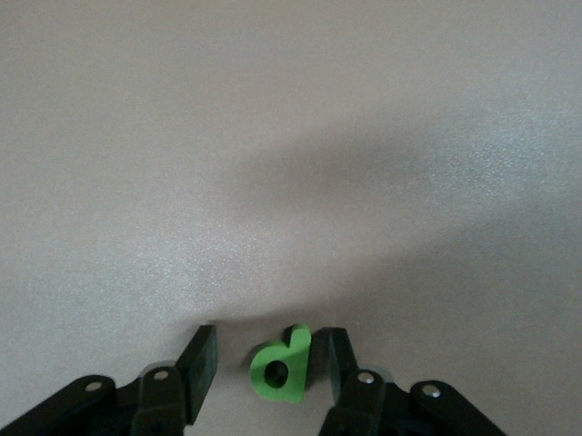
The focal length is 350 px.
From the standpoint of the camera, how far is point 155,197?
0.158 metres

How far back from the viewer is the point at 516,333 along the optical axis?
15.3cm

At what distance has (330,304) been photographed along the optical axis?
155 mm

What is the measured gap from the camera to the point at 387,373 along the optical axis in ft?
0.495

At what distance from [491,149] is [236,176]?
11.3cm

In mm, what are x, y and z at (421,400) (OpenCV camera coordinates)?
(37, 52, 102)

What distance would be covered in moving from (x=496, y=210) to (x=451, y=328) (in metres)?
0.055

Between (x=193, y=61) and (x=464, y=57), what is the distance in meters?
0.120

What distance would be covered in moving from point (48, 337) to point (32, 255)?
3.8 centimetres

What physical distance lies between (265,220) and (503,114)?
0.114 m

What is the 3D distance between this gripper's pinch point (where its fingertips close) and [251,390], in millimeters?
17

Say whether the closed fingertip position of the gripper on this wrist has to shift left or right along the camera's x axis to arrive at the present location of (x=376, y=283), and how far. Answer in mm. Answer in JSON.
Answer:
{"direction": "right", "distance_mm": 46}

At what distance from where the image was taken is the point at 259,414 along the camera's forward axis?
0.513 feet

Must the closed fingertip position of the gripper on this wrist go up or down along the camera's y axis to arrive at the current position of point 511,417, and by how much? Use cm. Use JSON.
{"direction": "down", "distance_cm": 2.3}

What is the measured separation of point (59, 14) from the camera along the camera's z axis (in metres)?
0.160

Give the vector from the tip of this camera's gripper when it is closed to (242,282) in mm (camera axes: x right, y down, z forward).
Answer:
(-12, -35, -8)

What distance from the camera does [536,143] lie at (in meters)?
0.153

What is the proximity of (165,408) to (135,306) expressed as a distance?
7.8 centimetres

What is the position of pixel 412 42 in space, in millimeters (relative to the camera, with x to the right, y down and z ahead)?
(52, -79, 155)

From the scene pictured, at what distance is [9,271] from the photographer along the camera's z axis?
160 mm

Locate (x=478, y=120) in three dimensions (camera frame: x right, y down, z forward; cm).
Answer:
(8.1, -4.5, 15.4)

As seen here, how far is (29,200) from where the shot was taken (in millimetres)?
159
